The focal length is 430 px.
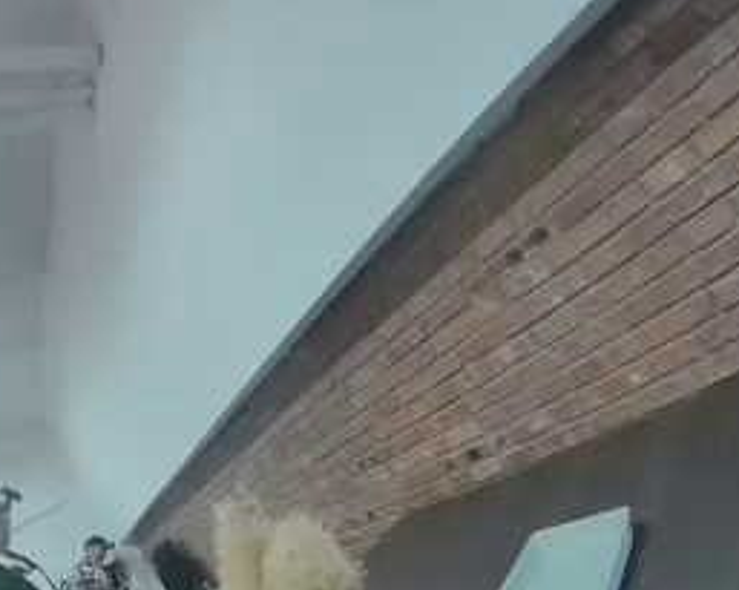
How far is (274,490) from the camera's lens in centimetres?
169.3

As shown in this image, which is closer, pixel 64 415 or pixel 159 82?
pixel 159 82

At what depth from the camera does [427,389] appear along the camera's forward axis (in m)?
1.183

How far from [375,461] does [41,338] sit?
9.452 ft

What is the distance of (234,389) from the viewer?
4.838 ft

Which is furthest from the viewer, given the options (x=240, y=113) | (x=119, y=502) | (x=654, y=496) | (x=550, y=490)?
(x=119, y=502)

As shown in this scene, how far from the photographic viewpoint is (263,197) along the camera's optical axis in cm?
120.2

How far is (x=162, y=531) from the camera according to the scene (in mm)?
2662

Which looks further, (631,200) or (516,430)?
(516,430)

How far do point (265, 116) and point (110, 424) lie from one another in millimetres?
2210

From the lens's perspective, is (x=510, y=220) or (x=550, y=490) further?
(x=510, y=220)

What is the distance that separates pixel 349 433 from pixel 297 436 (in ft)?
0.855

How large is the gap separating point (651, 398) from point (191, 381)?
5.020ft

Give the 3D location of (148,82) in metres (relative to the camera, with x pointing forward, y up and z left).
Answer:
(1.382, 0.763, 0.693)

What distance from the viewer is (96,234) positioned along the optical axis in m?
1.822

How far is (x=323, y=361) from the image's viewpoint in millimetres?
1383

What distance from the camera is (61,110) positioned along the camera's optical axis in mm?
1565

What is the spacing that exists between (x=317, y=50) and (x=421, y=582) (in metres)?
1.159

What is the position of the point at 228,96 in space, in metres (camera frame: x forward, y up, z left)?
(1.194, 0.564, 0.360)

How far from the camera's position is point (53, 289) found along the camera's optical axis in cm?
235.5

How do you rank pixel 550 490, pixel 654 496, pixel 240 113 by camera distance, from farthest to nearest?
pixel 240 113 → pixel 550 490 → pixel 654 496

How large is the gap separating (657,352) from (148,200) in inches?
62.77

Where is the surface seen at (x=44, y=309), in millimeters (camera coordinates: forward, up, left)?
(2576, 42, 2225)
